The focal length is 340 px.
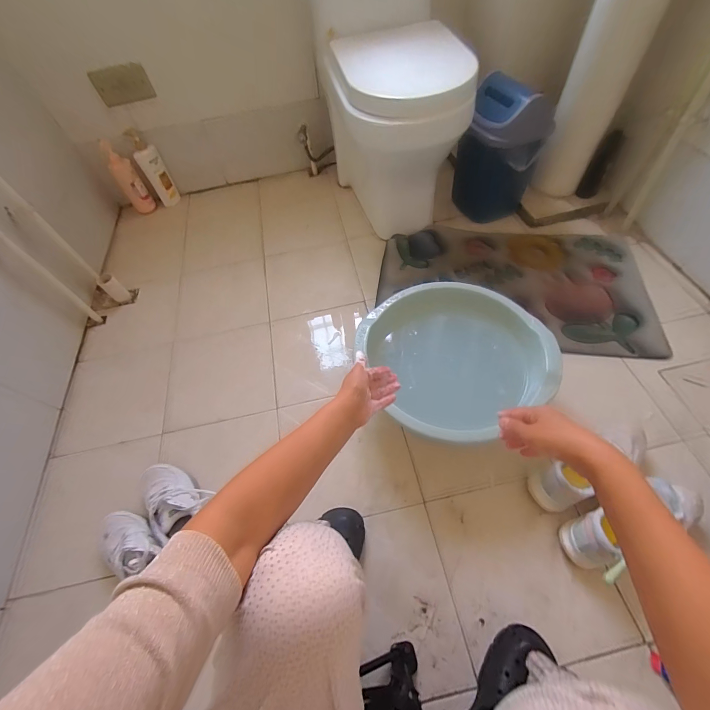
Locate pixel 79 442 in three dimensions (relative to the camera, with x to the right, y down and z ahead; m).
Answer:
(-0.688, 0.220, 0.834)

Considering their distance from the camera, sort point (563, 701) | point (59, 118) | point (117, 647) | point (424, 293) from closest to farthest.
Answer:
point (117, 647) < point (563, 701) < point (424, 293) < point (59, 118)

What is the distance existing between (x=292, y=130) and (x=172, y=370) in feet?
3.490

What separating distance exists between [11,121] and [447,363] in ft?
4.163

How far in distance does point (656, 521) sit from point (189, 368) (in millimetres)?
1007

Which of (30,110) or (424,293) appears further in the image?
(30,110)

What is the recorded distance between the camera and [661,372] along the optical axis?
84.1 centimetres

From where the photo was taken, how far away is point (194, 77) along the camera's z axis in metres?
1.227

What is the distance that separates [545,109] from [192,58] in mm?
1186

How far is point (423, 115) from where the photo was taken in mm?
873

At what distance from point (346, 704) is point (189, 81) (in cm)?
169.9

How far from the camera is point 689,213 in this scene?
976mm

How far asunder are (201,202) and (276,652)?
1531 millimetres

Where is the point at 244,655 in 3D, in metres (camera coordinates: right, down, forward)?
(-0.086, 0.234, 0.256)

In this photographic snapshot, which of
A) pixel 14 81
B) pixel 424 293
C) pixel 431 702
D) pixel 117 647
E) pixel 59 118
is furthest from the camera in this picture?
pixel 59 118

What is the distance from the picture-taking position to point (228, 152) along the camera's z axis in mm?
1331

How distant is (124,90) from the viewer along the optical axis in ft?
3.596

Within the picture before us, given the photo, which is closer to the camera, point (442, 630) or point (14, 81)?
point (442, 630)

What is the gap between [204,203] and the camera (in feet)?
4.547

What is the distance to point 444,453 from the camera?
0.786m

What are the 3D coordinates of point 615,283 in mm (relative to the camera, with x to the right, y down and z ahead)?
(771, -211, 998)

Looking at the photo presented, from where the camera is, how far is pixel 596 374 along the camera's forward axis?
0.852 m
